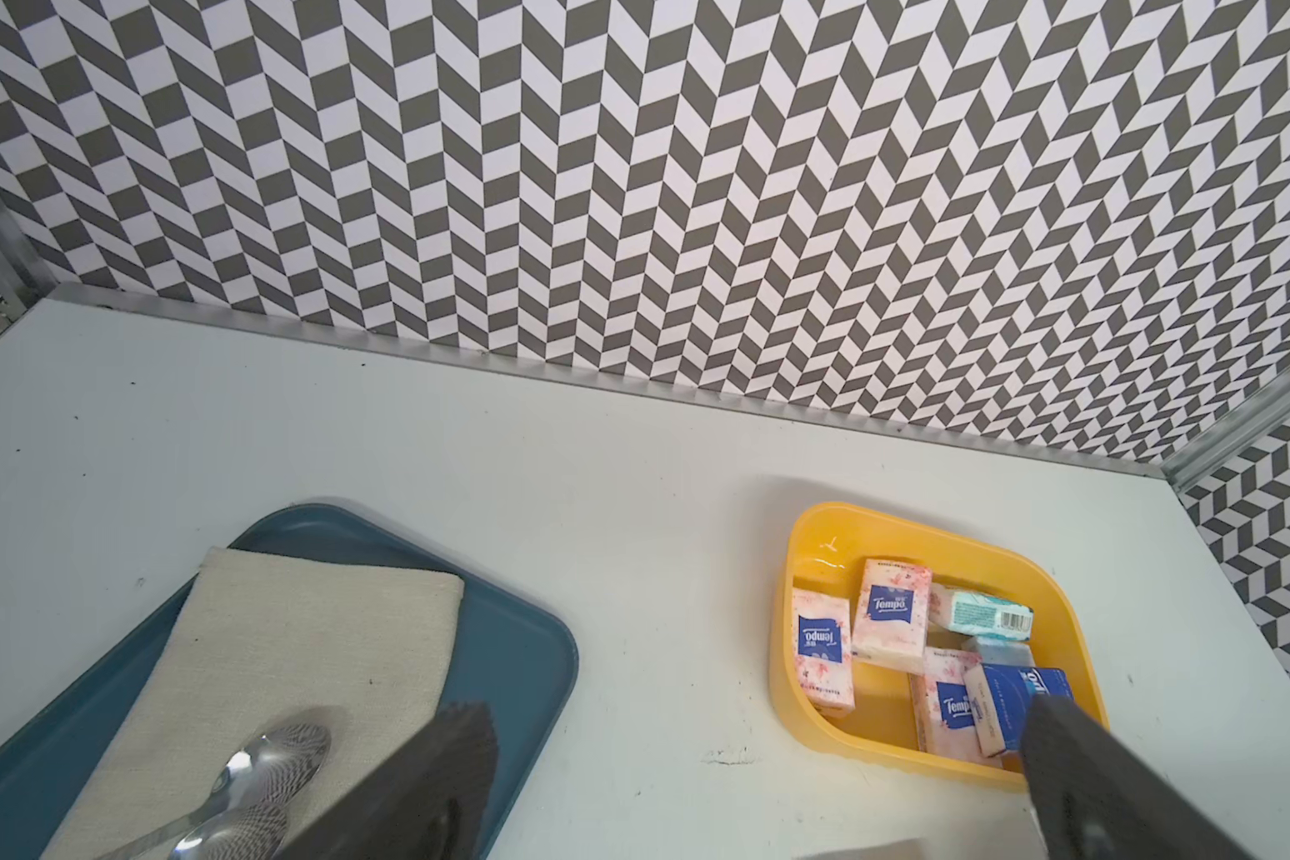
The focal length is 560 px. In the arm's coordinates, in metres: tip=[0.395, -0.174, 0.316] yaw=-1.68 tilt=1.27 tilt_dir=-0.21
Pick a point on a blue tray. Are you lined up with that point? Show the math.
Blue tray: at (513, 663)
Going straight down, the gripper lands: below the image
Error right in the image ~ -0.043 m
Error up in the image ~ 0.104 m
Image right, in the arm's axes = (cos(yaw), sin(yaw)) = (cos(-1.68), sin(-1.68)) = (-0.109, -0.994)
Image up, in the arm's axes = (-sin(yaw), cos(yaw)) = (0.994, -0.109)
Move = error right * image right + error up * image up = -0.043 * (-0.109, -0.994) + 0.104 * (0.994, -0.109) = (0.108, 0.031) m
Target = tip + move = (0.395, -0.174) + (0.108, 0.031) = (0.503, -0.143) m
Distance to move = sqrt(0.108**2 + 0.031**2) = 0.112 m
Lined up (within 0.02 m)? 0.112 >= 0.02, so no
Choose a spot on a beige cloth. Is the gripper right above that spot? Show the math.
Beige cloth: at (291, 636)
Going straight down, the gripper lands: below the image
Error right in the image ~ -0.170 m
Error up in the image ~ 0.100 m
Image right, in the arm's axes = (cos(yaw), sin(yaw)) = (cos(-1.68), sin(-1.68)) = (-0.109, -0.994)
Image up, in the arm's axes = (-sin(yaw), cos(yaw)) = (0.994, -0.109)
Move = error right * image right + error up * image up = -0.170 * (-0.109, -0.994) + 0.100 * (0.994, -0.109) = (0.118, 0.158) m
Target = tip + move = (0.395, -0.174) + (0.118, 0.158) = (0.513, -0.016) m
Distance to move = sqrt(0.118**2 + 0.158**2) = 0.197 m
Lined up (within 0.02 m)? 0.197 >= 0.02, so no
